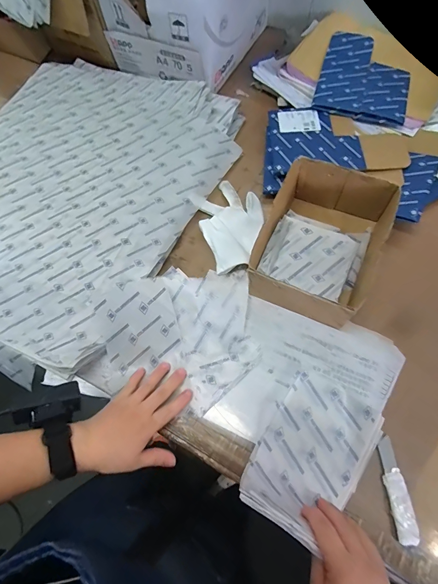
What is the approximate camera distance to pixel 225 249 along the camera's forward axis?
515 mm

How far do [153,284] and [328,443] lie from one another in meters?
0.316

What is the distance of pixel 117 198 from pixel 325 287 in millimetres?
384

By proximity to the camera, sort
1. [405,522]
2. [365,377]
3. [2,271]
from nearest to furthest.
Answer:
[405,522], [365,377], [2,271]

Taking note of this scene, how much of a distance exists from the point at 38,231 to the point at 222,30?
49.1 cm

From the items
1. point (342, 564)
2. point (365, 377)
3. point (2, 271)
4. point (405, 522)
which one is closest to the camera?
point (342, 564)

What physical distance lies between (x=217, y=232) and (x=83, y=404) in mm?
330

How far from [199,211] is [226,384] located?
11.56 inches

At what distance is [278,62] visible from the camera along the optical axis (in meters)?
0.675

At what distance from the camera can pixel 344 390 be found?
0.430 metres

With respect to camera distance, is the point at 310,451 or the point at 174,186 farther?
the point at 174,186

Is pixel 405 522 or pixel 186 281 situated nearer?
pixel 405 522

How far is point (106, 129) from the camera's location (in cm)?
63.3

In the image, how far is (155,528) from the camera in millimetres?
363

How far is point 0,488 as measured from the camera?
11.84 inches

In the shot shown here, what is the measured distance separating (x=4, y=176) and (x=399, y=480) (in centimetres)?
79.6

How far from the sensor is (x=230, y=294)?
18.97 inches

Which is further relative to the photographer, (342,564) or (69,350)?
(69,350)

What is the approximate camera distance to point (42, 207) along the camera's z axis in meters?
0.564

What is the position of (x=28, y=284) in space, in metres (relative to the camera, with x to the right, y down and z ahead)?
(-0.305, -0.011, 0.506)

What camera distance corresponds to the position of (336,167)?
46.8 centimetres

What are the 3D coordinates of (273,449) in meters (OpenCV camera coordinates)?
(0.069, 0.201, 0.403)

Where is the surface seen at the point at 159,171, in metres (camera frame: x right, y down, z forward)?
(-0.107, -0.218, 0.571)
